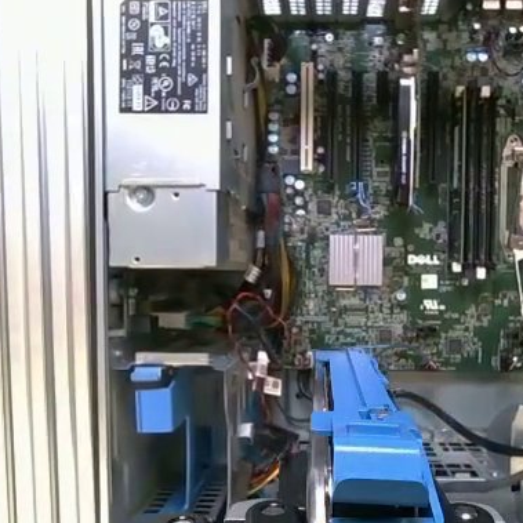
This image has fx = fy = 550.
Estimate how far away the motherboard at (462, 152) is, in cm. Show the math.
Physical span ~ 29.3 cm
Edges: (462, 11), (462, 369)
Span in pixels = 369 - 11 = 358 px
Depth = focal length * physical span / span in pixels = 550 * 29.3 / 358 = 45.0 cm
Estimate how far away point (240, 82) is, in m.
0.380
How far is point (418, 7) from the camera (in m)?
0.412
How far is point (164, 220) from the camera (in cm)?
31.3
